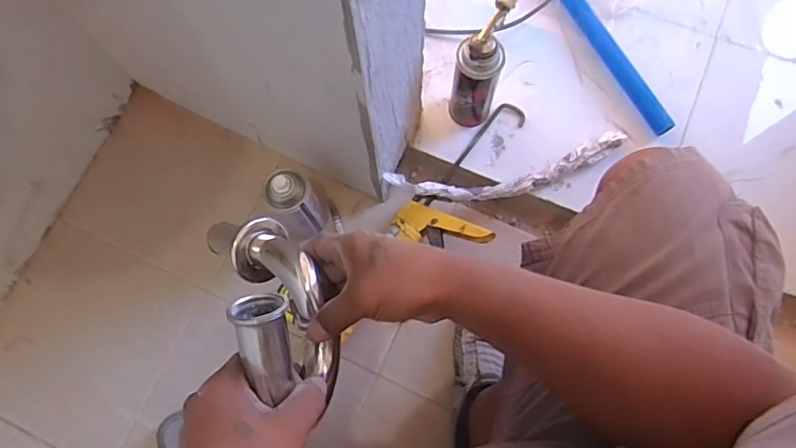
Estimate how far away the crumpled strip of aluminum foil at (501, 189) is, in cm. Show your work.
Edge pixels: (385, 182), (627, 139)
Actual span ≈ 37.2 cm
Apparent span = √((627 − 385)² + (182 − 139)²) = 246 px
Focal length ≈ 540 px
Distance from the camera = focal length × actual span / apparent span = 540 × 37.2 / 246 = 81.7 cm
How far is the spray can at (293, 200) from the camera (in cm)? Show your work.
Edge pixels: (271, 174), (320, 233)
Actual span ≈ 11.2 cm
Apparent span = √((320 − 271)² + (233 − 174)²) = 77 px
Distance from the camera = focal length × actual span / apparent span = 540 × 11.2 / 77 = 78.5 cm
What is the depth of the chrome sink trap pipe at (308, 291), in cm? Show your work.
Edge pixels: (269, 217), (325, 411)
Actual span ≈ 16.5 cm
Apparent span = √((325 − 269)² + (411 − 217)²) = 202 px
Distance from the camera = focal length × actual span / apparent span = 540 × 16.5 / 202 = 44.1 cm
